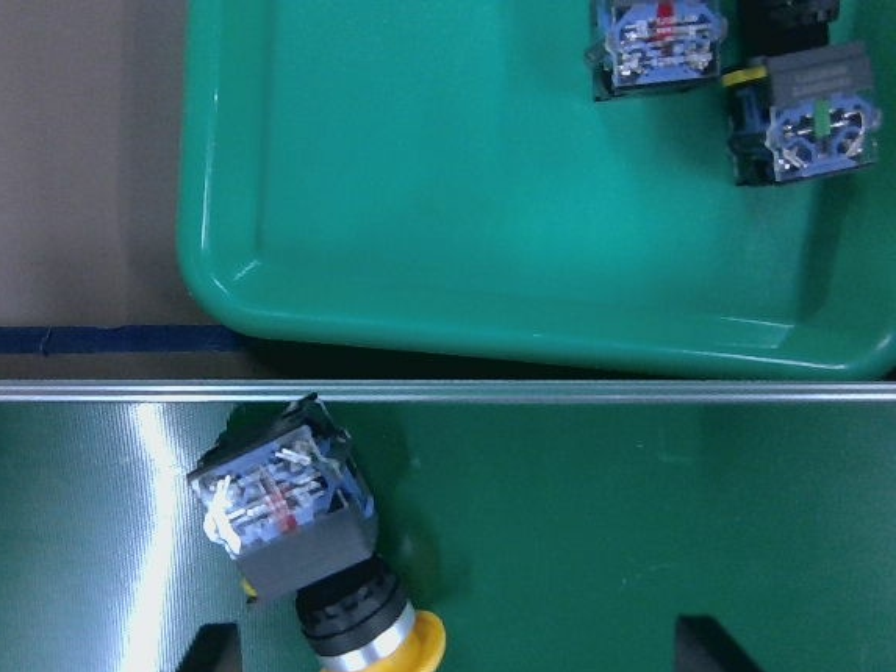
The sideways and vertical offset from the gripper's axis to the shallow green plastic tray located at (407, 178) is 0.9 cm left and 11.5 cm up.
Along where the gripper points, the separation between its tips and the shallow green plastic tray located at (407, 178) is 10.8 cm.
